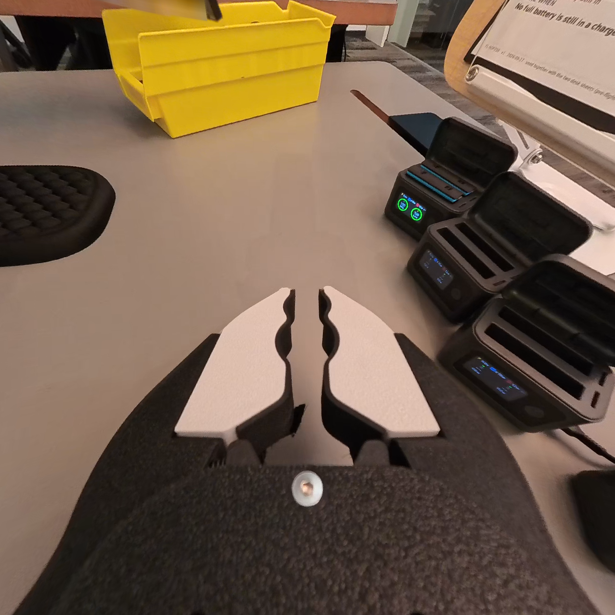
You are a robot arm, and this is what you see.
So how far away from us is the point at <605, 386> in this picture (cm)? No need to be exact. 15 cm
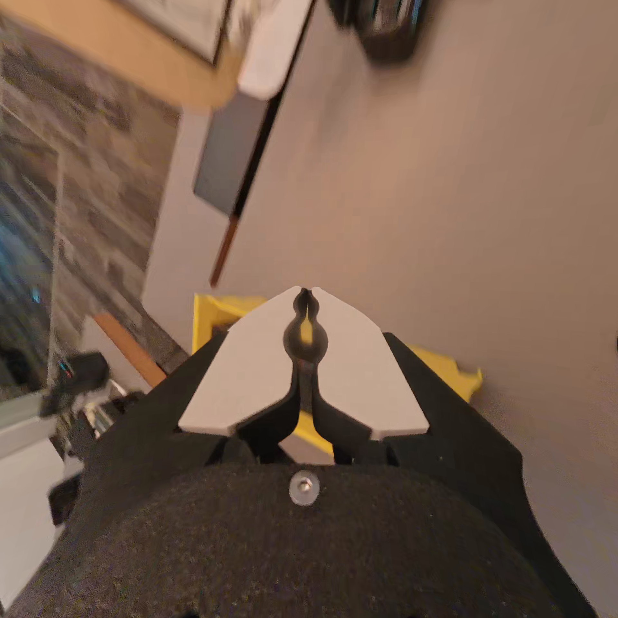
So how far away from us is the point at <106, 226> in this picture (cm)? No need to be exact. 182 cm
